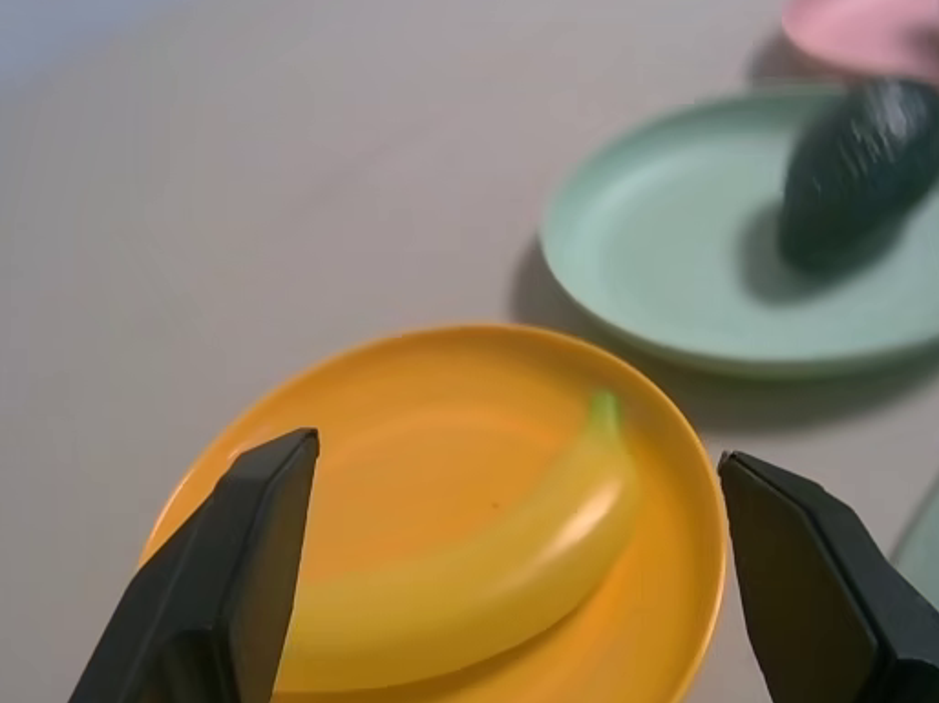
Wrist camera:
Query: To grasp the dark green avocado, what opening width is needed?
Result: 4.9 cm
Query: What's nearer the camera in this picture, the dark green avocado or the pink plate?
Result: the dark green avocado
